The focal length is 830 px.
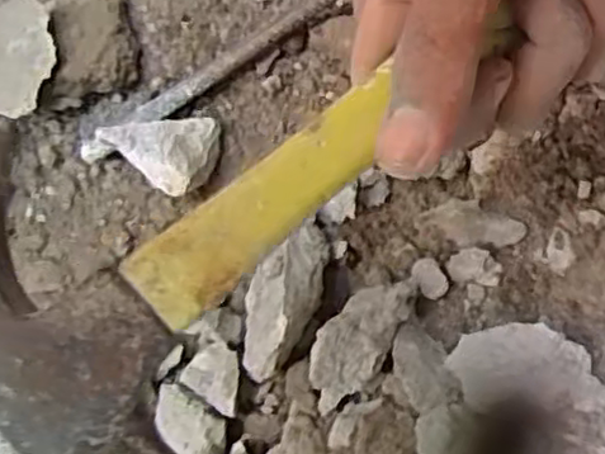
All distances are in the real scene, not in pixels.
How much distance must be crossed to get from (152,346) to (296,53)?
0.189m

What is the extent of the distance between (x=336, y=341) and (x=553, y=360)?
0.082 m

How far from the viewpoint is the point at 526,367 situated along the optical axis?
30.9 cm

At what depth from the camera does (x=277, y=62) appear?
367 mm

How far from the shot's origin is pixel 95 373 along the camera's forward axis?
0.211 metres

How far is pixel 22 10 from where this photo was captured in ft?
1.191

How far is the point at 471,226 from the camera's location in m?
0.335

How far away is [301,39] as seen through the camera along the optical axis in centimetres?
36.6

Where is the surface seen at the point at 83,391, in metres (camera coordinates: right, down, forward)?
(-0.050, 0.038, 0.211)

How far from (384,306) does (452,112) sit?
126 mm

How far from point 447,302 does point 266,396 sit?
8.1 cm

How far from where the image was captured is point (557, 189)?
1.114 ft

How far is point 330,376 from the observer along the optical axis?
0.322 meters

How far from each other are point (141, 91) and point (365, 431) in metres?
0.175

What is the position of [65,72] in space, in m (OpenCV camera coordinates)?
(-0.096, -0.065, 0.362)

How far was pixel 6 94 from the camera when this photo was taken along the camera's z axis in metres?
0.364

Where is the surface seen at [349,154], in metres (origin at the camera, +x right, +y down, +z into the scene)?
(0.013, -0.020, 0.225)
